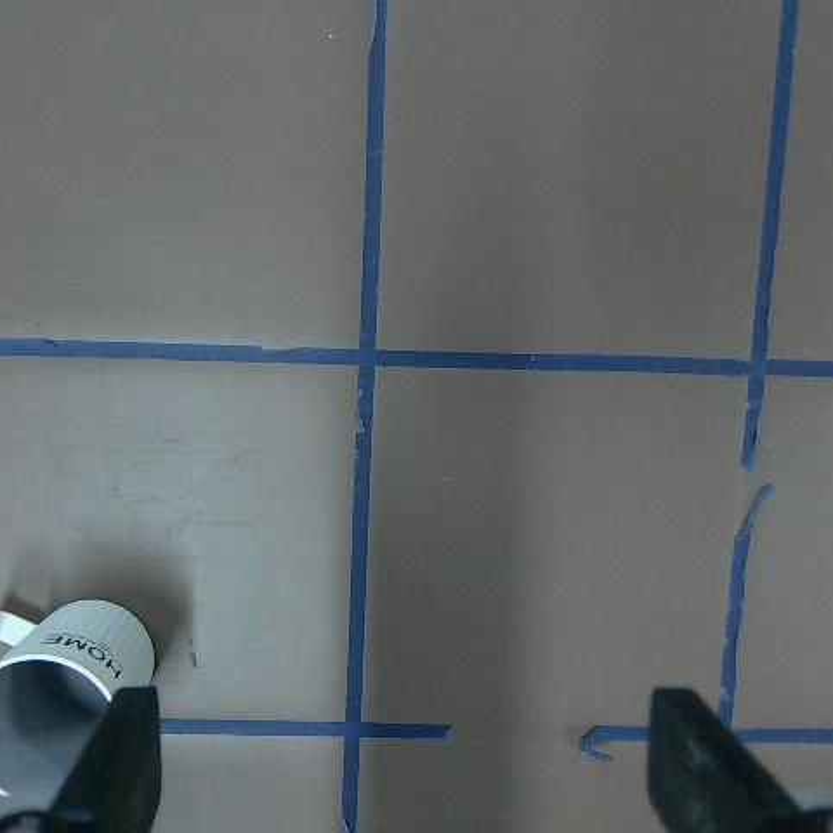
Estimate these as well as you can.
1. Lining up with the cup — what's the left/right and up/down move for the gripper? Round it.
Left 19 cm, down 15 cm
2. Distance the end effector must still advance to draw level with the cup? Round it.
30 cm
